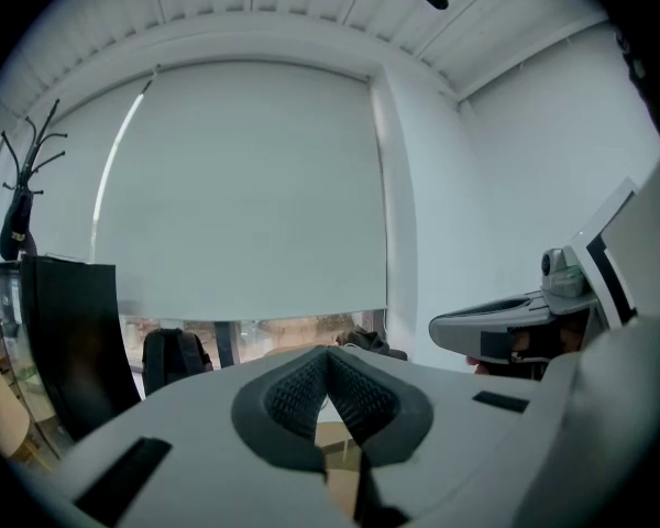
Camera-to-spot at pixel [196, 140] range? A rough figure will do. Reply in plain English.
It's roughly 23 inches from the lens.

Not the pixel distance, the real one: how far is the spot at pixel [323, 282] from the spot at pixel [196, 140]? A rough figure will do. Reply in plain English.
Straight line: 40 inches.

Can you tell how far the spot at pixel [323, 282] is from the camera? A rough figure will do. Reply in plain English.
Its depth is about 32 inches.

